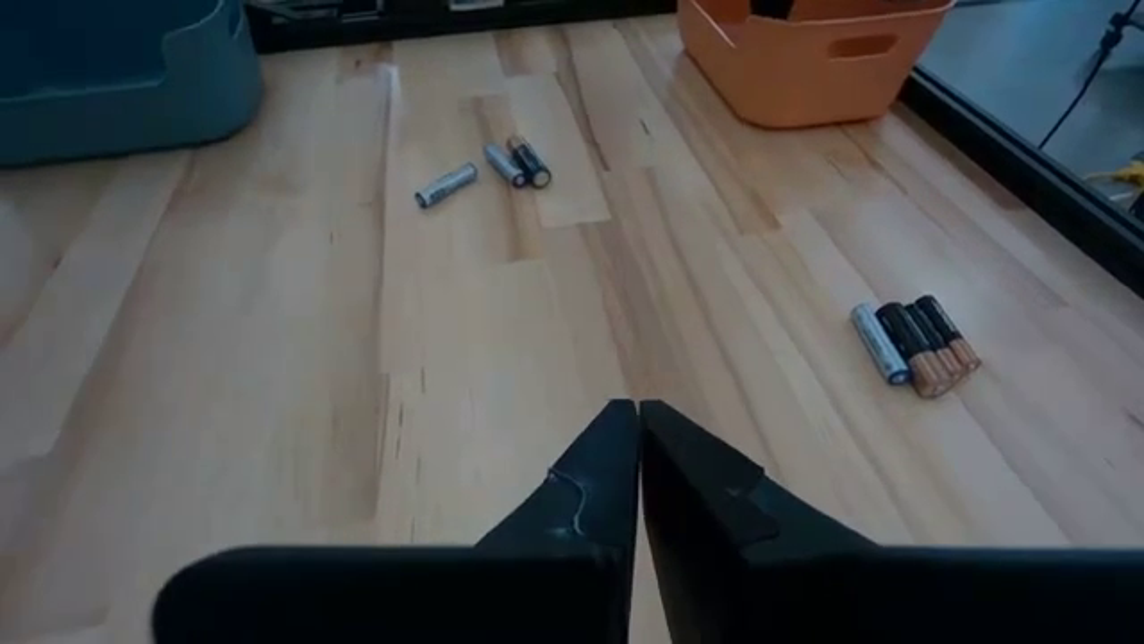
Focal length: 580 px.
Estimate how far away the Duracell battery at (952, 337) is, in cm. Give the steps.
Actual size ≈ 4.0 cm
Edge pixels: (923, 297), (975, 368)
Size in the image = √((975 − 923)² + (368 − 297)²) = 88 px
Depth = focal length × actual size / size in the image = 580 × 4.0 / 88 = 26.4 cm
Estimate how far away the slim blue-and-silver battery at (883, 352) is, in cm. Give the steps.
Actual size ≈ 4.3 cm
Edge pixels: (856, 306), (902, 383)
Size in the image = √((902 − 856)² + (383 − 306)²) = 90 px
Depth = focal length × actual size / size in the image = 580 × 4.3 / 90 = 27.7 cm
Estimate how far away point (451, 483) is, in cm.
23.4
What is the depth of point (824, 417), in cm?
25.1
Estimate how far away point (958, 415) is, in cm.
25.1
